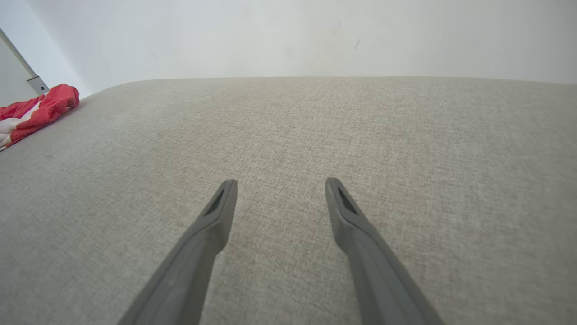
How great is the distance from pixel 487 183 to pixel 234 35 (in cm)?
53.1

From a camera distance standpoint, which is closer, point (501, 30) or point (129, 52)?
point (501, 30)

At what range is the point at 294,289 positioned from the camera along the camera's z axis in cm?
8.7

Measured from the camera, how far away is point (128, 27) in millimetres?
608

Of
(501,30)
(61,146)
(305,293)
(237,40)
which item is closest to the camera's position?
(305,293)

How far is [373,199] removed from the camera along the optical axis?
11.1 centimetres

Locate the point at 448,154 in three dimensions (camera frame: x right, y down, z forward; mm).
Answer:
(94, -4, 127)

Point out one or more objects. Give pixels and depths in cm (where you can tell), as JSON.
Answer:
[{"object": "white wall", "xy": [289, 36], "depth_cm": 44.4}, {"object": "garment", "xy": [40, 108]}]

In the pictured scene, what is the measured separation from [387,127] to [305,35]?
0.353 metres

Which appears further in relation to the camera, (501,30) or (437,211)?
(501,30)

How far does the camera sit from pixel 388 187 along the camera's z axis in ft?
0.379

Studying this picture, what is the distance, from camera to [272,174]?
138 mm

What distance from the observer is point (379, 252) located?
0.068 m

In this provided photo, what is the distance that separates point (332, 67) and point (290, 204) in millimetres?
407

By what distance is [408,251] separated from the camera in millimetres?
90

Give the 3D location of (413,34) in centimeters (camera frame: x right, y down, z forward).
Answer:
(20.9, -21.1, 36.1)

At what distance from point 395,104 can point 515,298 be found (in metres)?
0.148

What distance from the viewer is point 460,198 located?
0.340 ft
